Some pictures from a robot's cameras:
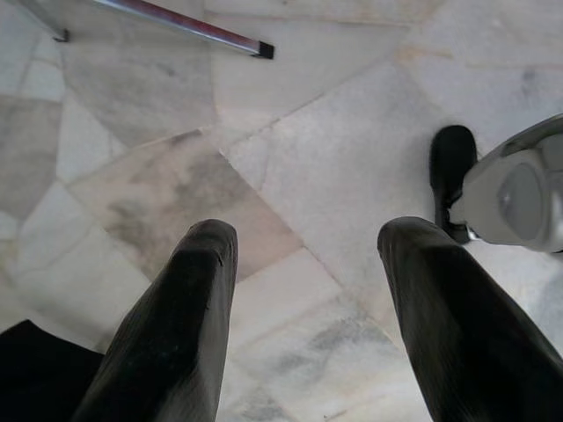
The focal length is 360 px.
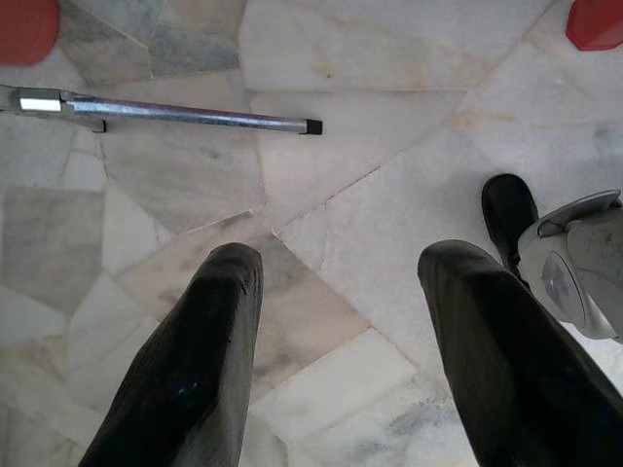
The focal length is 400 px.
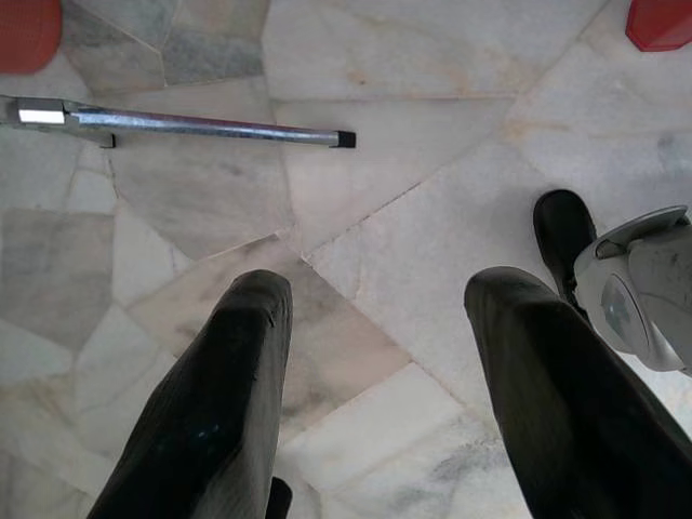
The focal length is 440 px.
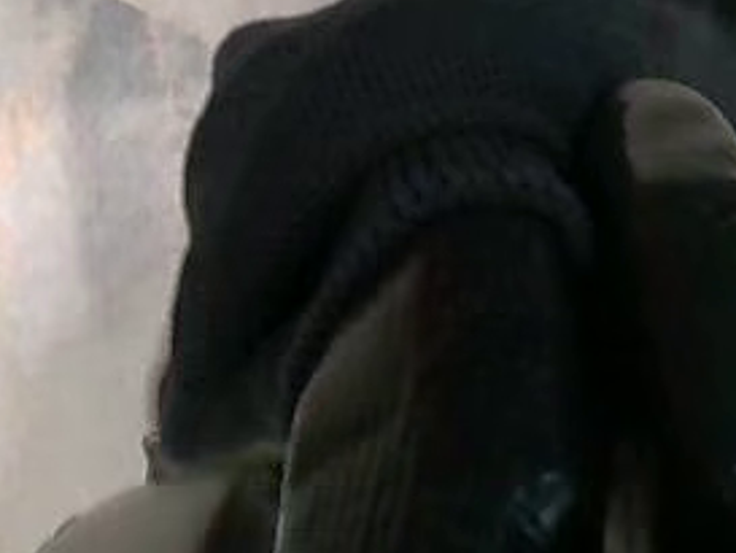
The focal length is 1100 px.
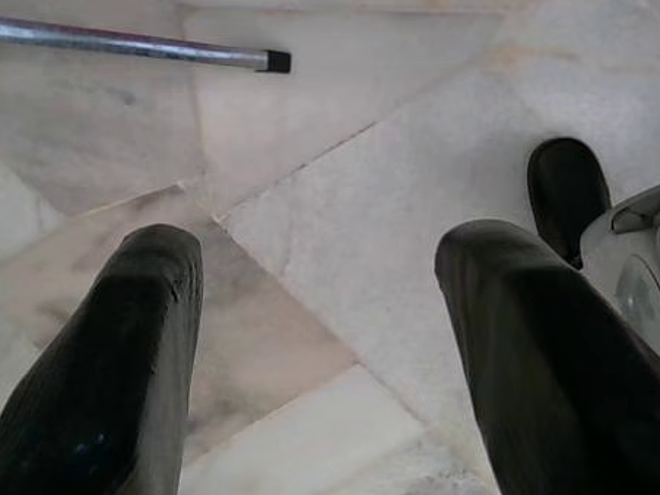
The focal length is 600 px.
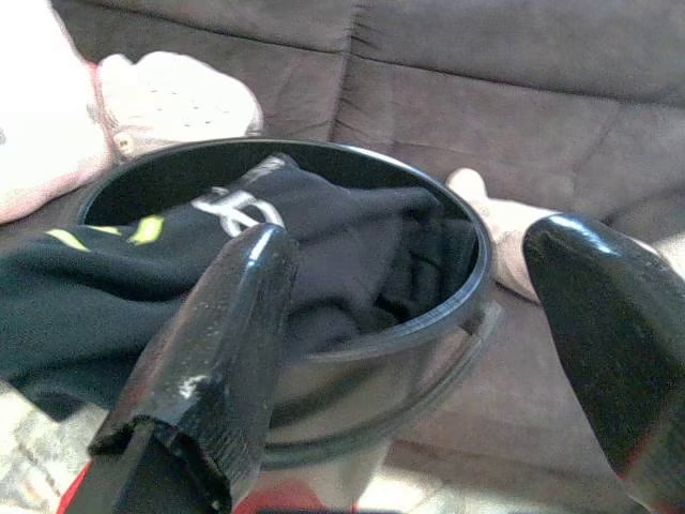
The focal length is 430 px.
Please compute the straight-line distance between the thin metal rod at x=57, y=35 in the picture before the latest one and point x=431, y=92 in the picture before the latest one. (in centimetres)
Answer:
36.7
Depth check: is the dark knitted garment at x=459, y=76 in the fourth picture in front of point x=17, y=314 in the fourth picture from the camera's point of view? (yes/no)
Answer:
yes
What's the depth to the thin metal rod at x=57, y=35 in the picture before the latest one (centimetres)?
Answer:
46.1
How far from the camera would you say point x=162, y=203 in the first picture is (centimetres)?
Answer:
69.7
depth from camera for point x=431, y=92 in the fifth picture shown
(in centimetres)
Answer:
62.4
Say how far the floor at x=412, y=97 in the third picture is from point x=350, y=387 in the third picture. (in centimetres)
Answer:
45.0
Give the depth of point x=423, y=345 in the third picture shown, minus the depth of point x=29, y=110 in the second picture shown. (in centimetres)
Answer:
27.3
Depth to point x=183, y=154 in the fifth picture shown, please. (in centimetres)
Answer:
66.7
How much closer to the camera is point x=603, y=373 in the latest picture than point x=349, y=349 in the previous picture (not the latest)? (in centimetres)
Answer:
61.8
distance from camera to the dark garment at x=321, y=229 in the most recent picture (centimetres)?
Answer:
23.9
